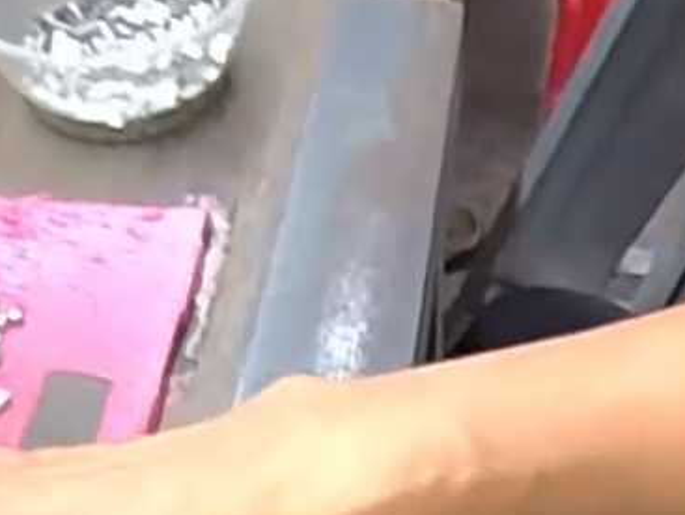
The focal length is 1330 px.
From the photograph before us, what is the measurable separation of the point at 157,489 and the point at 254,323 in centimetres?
12.9

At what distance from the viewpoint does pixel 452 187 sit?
4.770 ft

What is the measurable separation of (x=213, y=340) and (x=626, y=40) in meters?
0.55

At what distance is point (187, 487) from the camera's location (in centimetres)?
28.2

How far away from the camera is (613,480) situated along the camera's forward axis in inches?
11.87

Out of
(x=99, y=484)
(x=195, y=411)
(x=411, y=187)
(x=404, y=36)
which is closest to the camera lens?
(x=99, y=484)

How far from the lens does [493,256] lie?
43.18 inches

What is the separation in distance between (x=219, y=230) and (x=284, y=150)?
4.2cm

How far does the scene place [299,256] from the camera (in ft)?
1.38

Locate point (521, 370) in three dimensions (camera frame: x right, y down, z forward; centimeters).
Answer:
(4.3, 2.7, 31.6)

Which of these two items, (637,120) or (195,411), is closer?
(195,411)

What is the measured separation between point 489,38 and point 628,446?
1.27m

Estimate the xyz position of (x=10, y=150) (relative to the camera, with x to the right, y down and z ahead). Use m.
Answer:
(-0.114, -0.037, 0.466)

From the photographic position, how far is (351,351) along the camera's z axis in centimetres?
39.6

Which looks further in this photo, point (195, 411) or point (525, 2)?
point (525, 2)

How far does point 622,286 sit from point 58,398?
2.638ft

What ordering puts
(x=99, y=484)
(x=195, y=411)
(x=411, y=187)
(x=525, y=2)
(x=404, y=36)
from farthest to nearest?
(x=525, y=2), (x=404, y=36), (x=411, y=187), (x=195, y=411), (x=99, y=484)

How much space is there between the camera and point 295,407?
29.9 cm

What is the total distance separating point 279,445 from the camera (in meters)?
0.29

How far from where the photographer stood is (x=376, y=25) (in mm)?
494

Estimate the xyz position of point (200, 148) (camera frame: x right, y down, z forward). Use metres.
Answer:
(-0.048, -0.038, 0.459)

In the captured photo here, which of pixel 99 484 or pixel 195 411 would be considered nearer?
pixel 99 484
